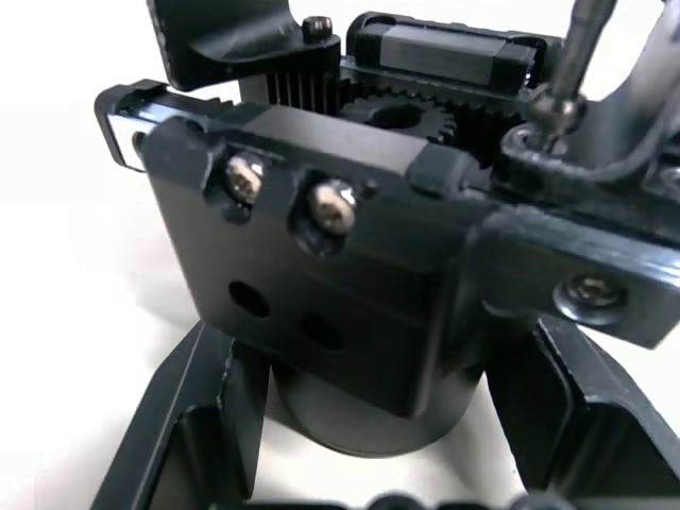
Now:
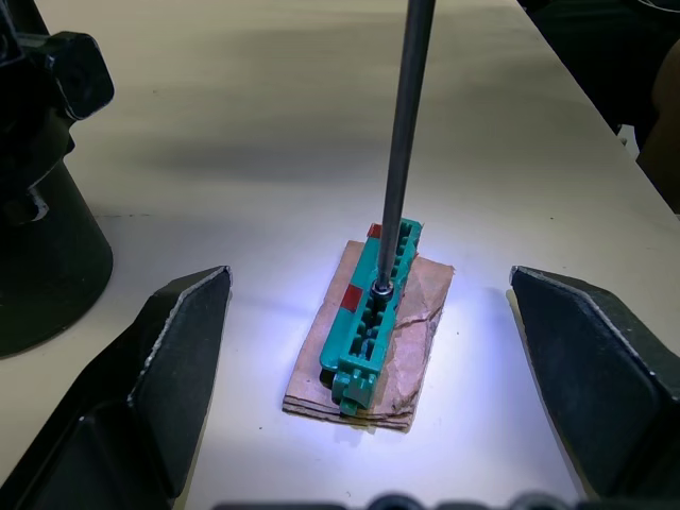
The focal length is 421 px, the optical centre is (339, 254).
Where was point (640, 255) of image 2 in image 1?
out of view
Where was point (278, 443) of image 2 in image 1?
out of view
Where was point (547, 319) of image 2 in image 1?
on the gripper
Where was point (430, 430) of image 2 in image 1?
out of view
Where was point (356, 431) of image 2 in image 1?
out of view
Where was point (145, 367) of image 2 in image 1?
on the gripper
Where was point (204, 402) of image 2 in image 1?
on the gripper
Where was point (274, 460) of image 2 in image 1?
out of view
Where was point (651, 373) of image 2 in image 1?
on the gripper
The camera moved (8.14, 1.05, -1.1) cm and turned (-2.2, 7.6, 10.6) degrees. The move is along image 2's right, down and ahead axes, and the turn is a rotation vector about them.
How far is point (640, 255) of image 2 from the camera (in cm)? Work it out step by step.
In image 1: out of view, so can't triangulate
Estimated depth ≈ 11.6 cm
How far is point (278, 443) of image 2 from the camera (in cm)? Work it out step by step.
In image 1: out of view, so can't triangulate
Estimated depth ≈ 8.5 cm
